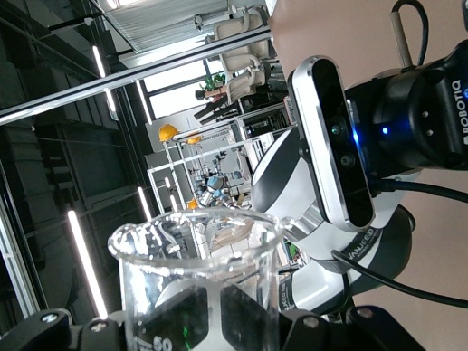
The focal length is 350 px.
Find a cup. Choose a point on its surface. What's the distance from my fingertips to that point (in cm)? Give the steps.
Where the fingertips would meet: at (217, 288), depth ≈ 16.4 cm
Cup: at (198, 274), depth ≈ 9.2 cm
Forward = object depth − fingertip depth = 9.2 − 16.4 = -7.2 cm
Right of the fingertips ≈ 0.0 cm
Down from the fingertips ≈ -3.0 cm
Straight-line distance = √(forward² + right² + down²) = √((-7.2)² + 0.0² + (-3.0)²) = 7.8 cm
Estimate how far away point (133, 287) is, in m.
0.10
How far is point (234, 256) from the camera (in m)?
0.10
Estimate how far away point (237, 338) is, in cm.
9.6
